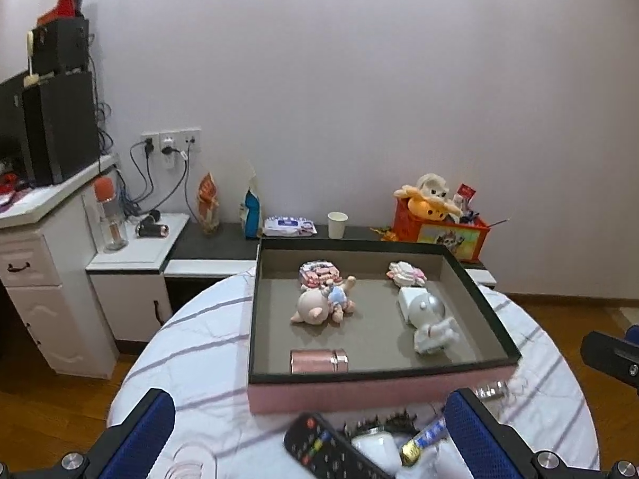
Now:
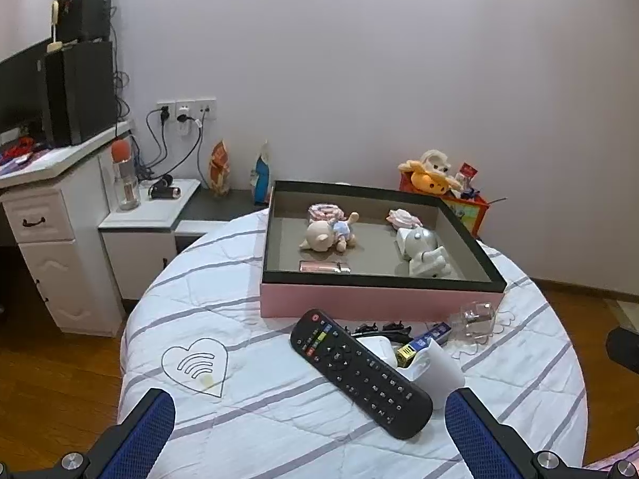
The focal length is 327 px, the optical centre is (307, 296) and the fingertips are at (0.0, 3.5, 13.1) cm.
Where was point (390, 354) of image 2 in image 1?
[394, 455]
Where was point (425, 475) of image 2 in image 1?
out of view
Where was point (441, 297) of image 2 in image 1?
[449, 381]
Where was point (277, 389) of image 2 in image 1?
out of view
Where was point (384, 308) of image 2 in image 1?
[386, 398]
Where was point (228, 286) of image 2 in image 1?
[213, 377]
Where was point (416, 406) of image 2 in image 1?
out of view
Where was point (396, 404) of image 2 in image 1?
out of view
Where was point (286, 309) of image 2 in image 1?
[278, 406]
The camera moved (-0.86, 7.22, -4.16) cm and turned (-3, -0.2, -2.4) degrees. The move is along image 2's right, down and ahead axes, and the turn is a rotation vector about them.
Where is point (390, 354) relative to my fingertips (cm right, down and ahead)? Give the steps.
Same point in image 1: (394, 455)
Lens distortion: too large to triangulate
Depth by eye ≈ 29.9 cm
Right of the camera ≈ 7.9 cm
Down from the camera ≈ 5.4 cm
Offset = (right, down, depth) - fingertips = (7.9, 5.4, 29.9) - (0.0, 3.5, 13.1) = (7.9, 1.9, 16.8) cm
Would the fingertips close on that exact spot? no
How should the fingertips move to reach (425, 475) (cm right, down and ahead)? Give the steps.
Same point in image 1: out of view, so can't triangulate
Depth by eye ≈ 22.1 cm
Right of the camera ≈ 9.5 cm
Down from the camera ≈ 14.3 cm
Offset = (right, down, depth) - fingertips = (9.5, 14.3, 22.1) - (0.0, 3.5, 13.1) = (9.5, 10.8, 9.0) cm
Would the fingertips close on that exact spot? no
